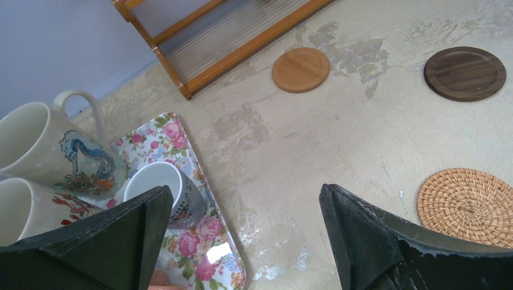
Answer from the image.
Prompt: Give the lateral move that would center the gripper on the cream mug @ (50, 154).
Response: 9.0 in to the left

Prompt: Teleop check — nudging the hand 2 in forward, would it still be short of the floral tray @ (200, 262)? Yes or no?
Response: no

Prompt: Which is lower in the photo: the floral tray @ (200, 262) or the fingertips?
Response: the floral tray @ (200, 262)

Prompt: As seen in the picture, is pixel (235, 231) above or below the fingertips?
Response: below

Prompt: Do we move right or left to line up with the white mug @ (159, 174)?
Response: left

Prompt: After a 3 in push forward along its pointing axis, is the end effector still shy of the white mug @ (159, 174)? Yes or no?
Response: yes

